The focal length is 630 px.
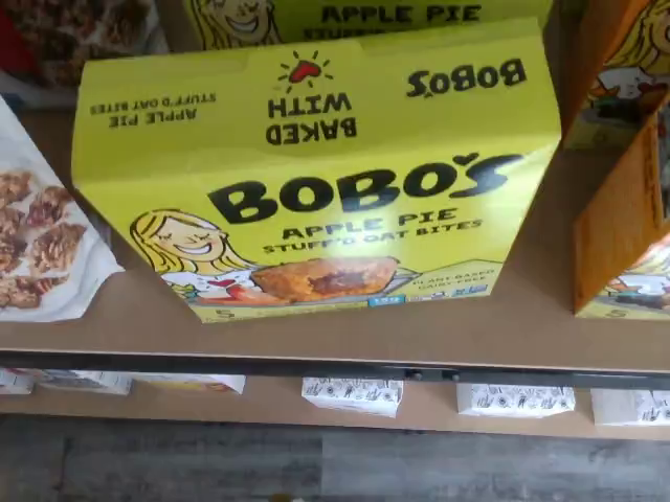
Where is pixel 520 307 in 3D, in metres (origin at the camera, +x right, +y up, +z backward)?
(0.092, -0.024, -0.329)

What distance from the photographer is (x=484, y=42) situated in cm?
20.3

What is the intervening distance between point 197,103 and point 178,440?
915mm

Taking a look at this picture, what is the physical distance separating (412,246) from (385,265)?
0.068 feet

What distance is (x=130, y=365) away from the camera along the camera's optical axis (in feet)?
1.232

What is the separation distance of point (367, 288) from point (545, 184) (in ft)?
0.407

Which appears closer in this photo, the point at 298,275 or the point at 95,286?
the point at 298,275

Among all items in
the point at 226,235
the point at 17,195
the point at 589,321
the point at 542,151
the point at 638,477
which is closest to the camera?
the point at 542,151

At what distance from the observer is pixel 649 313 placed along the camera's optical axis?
0.992ft

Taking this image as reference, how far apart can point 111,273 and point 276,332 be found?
3.94 inches

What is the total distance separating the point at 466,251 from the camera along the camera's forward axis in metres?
0.271

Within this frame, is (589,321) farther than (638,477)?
No

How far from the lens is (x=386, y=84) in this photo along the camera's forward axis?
20.1 cm

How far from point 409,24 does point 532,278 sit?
14.5 cm

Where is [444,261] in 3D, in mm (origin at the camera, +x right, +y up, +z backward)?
(45, 0, -279)

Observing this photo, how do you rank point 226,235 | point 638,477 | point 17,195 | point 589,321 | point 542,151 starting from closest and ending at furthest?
point 542,151 → point 226,235 → point 17,195 → point 589,321 → point 638,477

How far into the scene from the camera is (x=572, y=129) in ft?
1.103

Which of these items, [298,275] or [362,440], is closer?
[298,275]

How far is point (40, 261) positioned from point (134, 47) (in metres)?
0.135

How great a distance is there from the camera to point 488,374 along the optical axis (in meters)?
0.347

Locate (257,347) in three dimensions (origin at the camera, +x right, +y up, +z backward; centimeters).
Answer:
(-4.6, -4.5, -33.3)

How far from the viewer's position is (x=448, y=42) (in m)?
0.204

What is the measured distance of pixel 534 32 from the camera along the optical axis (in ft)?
0.664
